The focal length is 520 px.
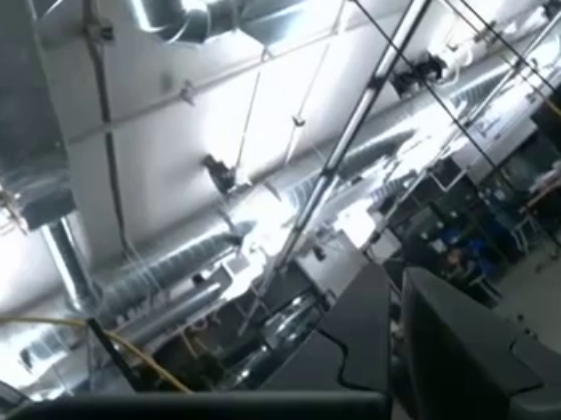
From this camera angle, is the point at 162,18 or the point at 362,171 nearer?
the point at 162,18

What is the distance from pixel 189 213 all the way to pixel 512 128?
10.073ft

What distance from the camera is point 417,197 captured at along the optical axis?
16.249 feet

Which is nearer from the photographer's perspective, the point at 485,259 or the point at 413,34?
the point at 413,34

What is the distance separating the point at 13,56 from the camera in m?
2.150

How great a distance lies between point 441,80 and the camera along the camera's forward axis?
4.695 m

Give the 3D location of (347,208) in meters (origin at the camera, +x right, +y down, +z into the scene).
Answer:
(0.667, -0.017, 5.066)

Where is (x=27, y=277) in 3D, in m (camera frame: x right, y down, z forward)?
(-1.750, 0.467, 3.839)

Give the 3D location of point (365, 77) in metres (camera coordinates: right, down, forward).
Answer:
(0.703, -1.090, 4.221)

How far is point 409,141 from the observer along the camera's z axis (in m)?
4.943

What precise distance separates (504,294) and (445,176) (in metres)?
1.249

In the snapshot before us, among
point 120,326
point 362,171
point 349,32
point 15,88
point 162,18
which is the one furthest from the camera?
point 362,171

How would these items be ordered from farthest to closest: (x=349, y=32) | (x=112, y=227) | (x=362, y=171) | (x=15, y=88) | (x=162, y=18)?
(x=362, y=171) > (x=112, y=227) > (x=349, y=32) > (x=162, y=18) > (x=15, y=88)

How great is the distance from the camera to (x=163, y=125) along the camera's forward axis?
135.78 inches

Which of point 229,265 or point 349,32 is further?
point 229,265

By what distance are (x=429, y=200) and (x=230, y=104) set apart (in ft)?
7.450

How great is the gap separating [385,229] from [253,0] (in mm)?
2879

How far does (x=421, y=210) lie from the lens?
491.4 centimetres

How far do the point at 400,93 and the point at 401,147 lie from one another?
0.590 metres

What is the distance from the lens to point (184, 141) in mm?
3694

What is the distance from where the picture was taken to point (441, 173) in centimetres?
493.2

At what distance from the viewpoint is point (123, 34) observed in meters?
2.765

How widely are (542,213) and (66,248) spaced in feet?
12.670
